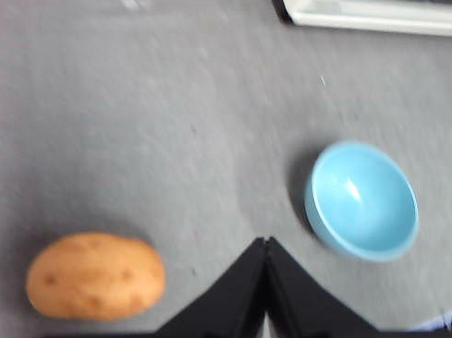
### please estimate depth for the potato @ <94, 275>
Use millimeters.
Depth: 286 millimeters.

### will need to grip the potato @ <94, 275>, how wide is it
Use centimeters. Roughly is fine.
It's about 6 centimeters across.

